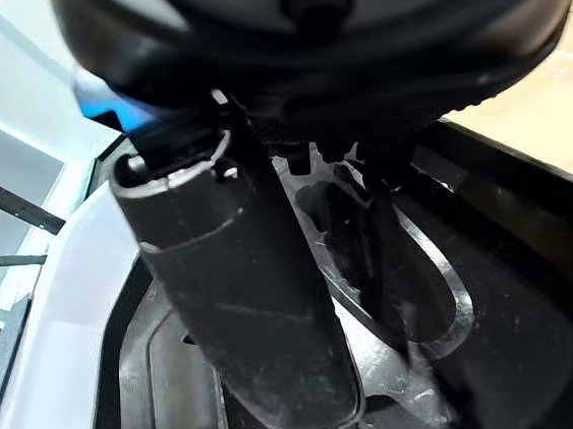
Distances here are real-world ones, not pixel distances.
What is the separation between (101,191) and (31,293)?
11.3 centimetres

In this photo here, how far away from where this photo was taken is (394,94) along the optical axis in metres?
0.06

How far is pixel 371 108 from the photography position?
6.5 cm

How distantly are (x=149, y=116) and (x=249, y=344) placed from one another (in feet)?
0.18

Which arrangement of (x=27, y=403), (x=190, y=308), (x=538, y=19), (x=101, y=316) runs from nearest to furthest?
(x=538, y=19) → (x=190, y=308) → (x=27, y=403) → (x=101, y=316)

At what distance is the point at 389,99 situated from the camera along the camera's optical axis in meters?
0.06

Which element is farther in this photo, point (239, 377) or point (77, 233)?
point (77, 233)

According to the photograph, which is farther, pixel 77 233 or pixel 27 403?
pixel 77 233

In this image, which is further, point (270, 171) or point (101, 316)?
point (101, 316)

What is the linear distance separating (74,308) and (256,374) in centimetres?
30.2

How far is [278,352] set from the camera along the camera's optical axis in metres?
0.07

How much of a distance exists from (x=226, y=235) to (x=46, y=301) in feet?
1.05

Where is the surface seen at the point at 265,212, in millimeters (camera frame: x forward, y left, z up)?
(66, 5, 0)

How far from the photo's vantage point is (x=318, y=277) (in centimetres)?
7.7

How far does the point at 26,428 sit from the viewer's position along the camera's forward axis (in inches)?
8.40

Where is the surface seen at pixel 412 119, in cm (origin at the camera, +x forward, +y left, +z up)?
(7.1, -3.0, 2.3)

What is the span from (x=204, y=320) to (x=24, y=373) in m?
0.27

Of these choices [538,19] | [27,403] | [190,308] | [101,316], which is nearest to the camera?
[538,19]

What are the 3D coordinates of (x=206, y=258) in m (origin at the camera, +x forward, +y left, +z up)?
(0.064, 0.017, -0.009)

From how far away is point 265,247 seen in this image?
66 mm

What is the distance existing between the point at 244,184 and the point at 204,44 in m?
0.03

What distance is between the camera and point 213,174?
0.194 ft

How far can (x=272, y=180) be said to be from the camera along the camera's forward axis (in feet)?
0.23
